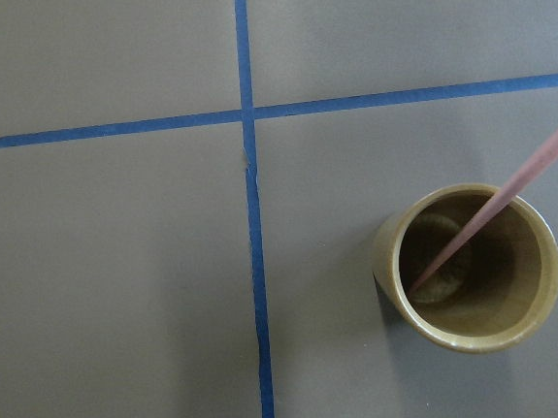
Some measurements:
- Estimate how far the point at 462,128 lies from the point at 541,96 in the physical scene. A rough figure will do.
- My estimate is 7 cm.
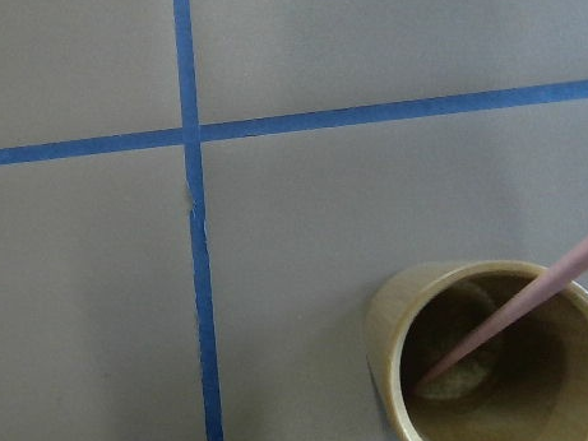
- Estimate how far the point at 364,398 lies from the point at 203,288 in the physical scene. A rough figure will do.
- My estimate is 11 cm.
